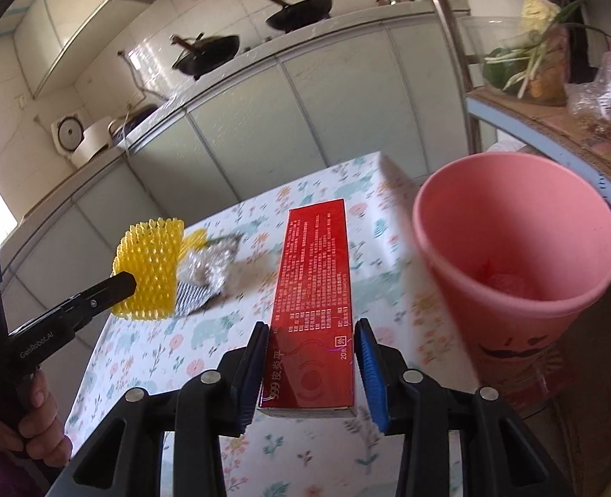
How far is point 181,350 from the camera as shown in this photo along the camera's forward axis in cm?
25.1

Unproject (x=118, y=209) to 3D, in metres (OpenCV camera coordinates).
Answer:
(-0.747, -0.164, 0.858)

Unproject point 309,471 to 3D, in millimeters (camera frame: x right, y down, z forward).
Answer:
(1, 135, 119)

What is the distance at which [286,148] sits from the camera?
0.957m

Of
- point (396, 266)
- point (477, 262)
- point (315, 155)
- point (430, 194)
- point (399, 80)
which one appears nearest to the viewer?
point (396, 266)

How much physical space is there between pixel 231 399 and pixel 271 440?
11.1 centimetres

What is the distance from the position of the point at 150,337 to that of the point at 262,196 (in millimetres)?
270

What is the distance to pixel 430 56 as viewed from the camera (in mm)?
690

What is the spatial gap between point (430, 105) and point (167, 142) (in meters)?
1.042

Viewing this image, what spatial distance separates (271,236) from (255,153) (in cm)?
73.8

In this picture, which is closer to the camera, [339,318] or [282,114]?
[339,318]

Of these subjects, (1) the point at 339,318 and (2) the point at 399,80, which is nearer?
(1) the point at 339,318

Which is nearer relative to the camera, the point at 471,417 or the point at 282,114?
the point at 471,417

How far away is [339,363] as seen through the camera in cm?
10.1

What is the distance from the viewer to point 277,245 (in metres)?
0.318

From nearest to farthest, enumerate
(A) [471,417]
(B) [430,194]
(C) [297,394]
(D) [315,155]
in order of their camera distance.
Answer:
(A) [471,417] < (C) [297,394] < (B) [430,194] < (D) [315,155]

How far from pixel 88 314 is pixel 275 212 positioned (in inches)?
11.26

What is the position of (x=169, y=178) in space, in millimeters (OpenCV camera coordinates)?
(-588, -309, 1012)

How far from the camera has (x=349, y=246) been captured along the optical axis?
0.861 feet

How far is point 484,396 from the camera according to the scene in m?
0.059

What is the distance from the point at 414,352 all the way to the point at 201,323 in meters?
0.222

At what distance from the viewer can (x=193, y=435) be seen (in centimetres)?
5.1

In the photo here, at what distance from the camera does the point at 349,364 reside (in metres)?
0.100
